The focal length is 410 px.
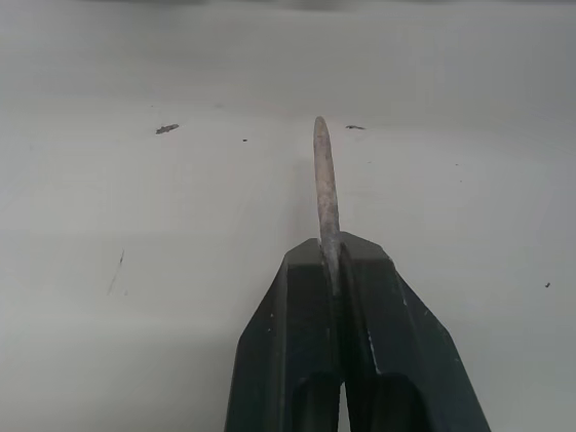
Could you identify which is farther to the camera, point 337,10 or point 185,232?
point 337,10

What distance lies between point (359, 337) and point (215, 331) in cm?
4.7

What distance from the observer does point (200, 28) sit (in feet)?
0.507

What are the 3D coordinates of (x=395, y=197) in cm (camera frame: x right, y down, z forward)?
(3.2, -0.5, 11.9)

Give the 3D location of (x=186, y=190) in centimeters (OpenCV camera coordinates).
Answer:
(-3.0, -0.8, 12.0)

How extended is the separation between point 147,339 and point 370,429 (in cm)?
6.0

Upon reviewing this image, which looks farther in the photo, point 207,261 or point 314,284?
point 207,261

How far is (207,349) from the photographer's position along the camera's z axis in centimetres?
9.8

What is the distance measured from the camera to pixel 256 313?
73mm

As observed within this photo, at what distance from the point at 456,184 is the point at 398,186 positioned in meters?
0.018

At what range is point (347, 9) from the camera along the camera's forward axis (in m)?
0.161

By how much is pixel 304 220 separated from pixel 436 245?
38 mm

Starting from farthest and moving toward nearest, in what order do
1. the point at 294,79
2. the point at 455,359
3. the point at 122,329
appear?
1. the point at 294,79
2. the point at 122,329
3. the point at 455,359

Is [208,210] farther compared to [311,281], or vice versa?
[208,210]

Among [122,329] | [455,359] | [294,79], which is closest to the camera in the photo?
[455,359]

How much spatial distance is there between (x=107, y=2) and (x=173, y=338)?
14.1 centimetres

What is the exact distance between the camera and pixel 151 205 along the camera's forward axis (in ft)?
0.386

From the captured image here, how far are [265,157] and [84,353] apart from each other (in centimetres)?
7.2

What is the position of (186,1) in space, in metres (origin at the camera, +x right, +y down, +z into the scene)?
(-0.041, -0.087, 0.163)

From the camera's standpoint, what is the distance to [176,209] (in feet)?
0.384

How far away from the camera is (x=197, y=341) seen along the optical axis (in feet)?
0.324

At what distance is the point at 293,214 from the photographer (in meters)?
0.116

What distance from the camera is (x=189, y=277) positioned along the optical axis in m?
0.107
